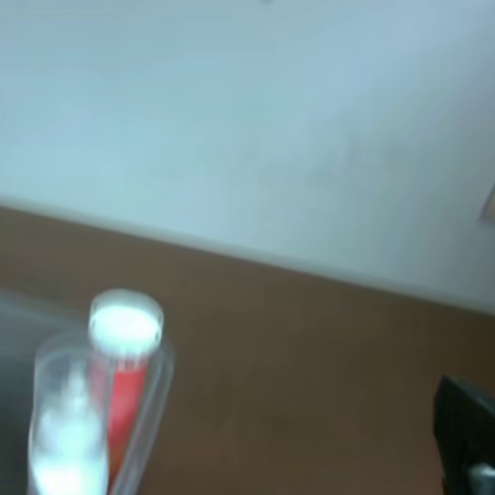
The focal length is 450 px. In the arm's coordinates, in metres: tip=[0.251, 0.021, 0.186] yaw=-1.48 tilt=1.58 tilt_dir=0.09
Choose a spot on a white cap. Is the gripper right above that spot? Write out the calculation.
White cap: pixel (127, 314)
Going straight down, the gripper lands: below the picture
Offset right in the picture ≈ -0.019 m
Offset up in the picture ≈ 0.110 m
Picture right, in the arm's axes = (cos(yaw), sin(yaw)) = (cos(-1.48), sin(-1.48)) = (0.091, -0.996)
Picture up, in the arm's axes = (-sin(yaw), cos(yaw)) = (0.996, 0.091)
Move = offset right × picture right + offset up × picture up = -0.019 × (0.091, -0.996) + 0.110 × (0.996, 0.091) = (0.108, 0.029) m
Goal = tip + move = (0.251, 0.021) + (0.108, 0.029) = (0.359, 0.050) m
Length of the move = √(0.108² + 0.029²) = 0.112 m
Lined up (within 0.02 m)? 0.112 ≥ 0.02, so no
